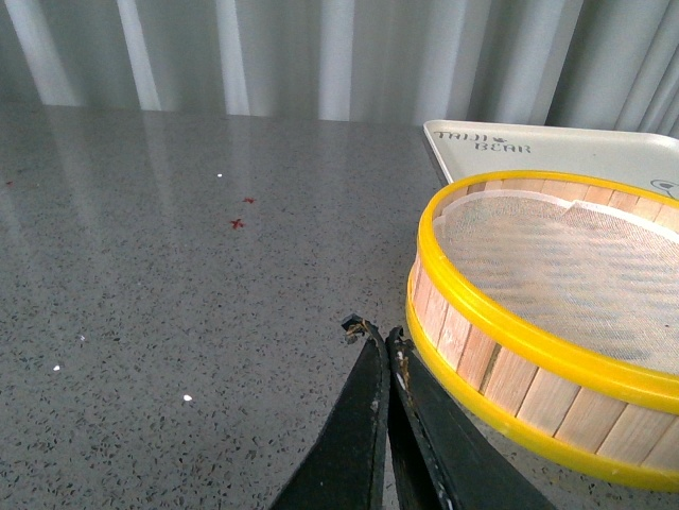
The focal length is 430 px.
Input: am i right that pixel [589, 156] is further from camera than pixel [524, 249]
Answer yes or no.
Output: Yes.
Input: am i right that pixel [647, 157] is further from camera than pixel [20, 226]
Answer yes or no.
Output: Yes.
Input: am i right that pixel [542, 129] is further from camera than pixel [80, 163]
Answer yes or no.
Output: Yes.
